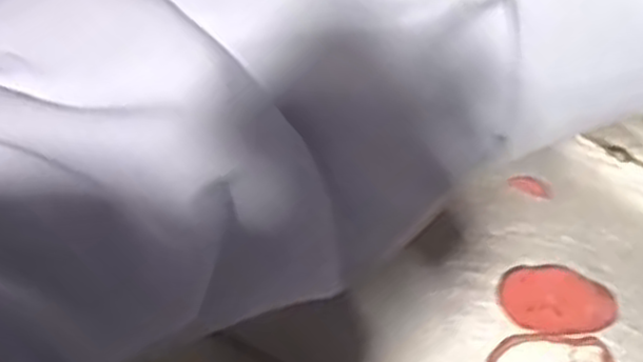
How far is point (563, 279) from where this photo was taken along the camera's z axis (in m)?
0.427

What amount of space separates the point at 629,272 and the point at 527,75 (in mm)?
220

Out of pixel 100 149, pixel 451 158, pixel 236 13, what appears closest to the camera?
pixel 100 149

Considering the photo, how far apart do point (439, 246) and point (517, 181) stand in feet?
0.184

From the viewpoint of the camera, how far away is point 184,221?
214 millimetres

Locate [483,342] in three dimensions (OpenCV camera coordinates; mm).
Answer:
(83, 83, 425)

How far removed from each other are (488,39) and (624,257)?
0.782 feet

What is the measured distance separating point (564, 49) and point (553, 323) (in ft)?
0.675

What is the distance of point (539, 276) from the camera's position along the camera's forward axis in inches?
16.87

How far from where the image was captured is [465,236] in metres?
0.443

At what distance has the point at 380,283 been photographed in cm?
44.3

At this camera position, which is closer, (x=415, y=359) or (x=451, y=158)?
(x=451, y=158)

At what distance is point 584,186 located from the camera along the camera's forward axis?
1.468 ft

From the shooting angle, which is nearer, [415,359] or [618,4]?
[618,4]

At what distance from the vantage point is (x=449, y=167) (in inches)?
10.70

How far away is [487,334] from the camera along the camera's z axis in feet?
1.397

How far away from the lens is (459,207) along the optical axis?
1.473 ft

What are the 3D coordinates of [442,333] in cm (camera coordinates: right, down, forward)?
(6.2, 7.9, 43.0)

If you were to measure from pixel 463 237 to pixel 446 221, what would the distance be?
0.013m

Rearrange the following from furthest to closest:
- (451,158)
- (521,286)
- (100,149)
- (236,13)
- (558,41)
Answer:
(521,286) → (451,158) → (558,41) → (236,13) → (100,149)

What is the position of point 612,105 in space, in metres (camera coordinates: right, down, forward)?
(0.094, -0.025, 0.269)

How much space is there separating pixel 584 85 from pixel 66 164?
0.153 metres

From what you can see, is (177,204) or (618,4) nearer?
(177,204)
